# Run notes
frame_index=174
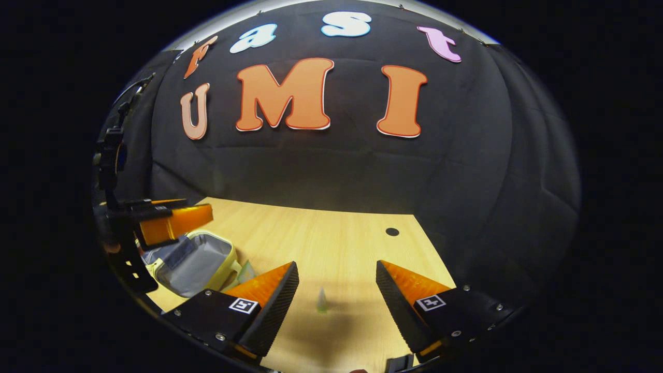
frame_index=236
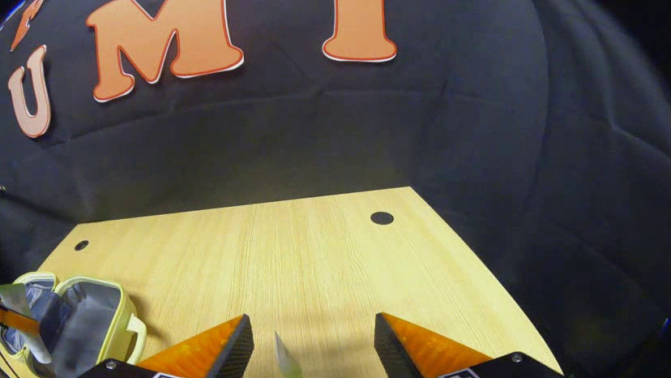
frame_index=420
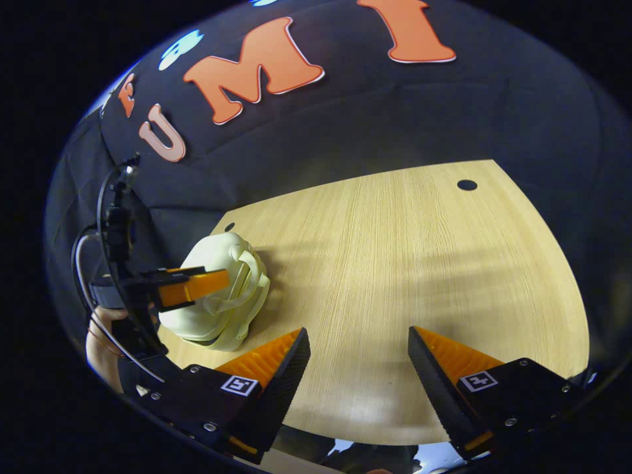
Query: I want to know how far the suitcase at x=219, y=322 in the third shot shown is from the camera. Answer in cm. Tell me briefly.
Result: 30.8 cm, roughly.
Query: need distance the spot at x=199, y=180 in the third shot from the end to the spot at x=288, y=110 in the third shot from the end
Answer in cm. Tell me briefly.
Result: approx 60.4 cm
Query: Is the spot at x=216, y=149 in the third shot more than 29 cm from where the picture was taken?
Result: yes
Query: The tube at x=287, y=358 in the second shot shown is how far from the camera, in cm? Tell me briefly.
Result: 26.9 cm or so.
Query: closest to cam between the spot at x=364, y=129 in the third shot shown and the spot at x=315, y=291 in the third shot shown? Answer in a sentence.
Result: The spot at x=315, y=291 in the third shot shown is closer to the camera.
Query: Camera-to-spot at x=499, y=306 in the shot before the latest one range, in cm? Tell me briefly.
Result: Somewhere near 32.8 cm.
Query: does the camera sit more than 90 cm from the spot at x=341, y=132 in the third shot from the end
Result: no
